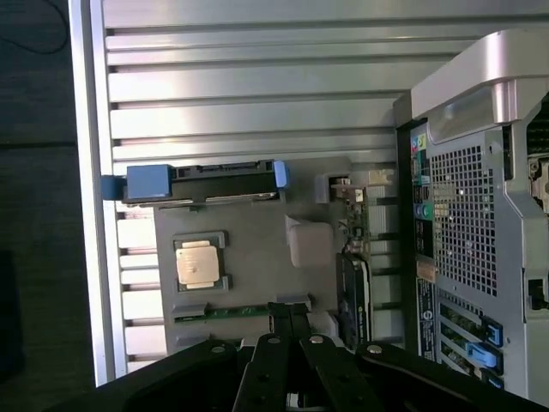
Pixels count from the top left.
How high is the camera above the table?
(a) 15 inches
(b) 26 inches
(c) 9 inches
(a) 15 inches
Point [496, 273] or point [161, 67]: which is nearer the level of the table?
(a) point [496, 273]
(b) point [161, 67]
(b) point [161, 67]
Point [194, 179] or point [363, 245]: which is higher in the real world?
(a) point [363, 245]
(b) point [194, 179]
(b) point [194, 179]
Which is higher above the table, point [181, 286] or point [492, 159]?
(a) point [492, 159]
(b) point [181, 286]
(a) point [492, 159]
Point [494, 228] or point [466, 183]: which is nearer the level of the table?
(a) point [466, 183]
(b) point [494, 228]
(a) point [466, 183]
